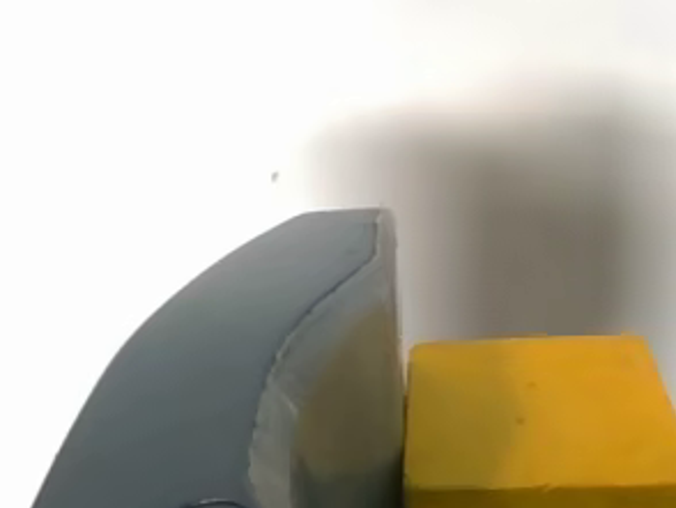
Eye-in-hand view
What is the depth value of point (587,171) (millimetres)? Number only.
230
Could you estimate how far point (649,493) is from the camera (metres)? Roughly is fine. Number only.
0.11
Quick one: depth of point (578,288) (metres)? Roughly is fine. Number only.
0.24
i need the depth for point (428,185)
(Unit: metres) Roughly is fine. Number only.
0.23
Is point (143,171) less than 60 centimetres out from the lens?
Yep
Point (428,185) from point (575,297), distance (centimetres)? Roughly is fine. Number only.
5
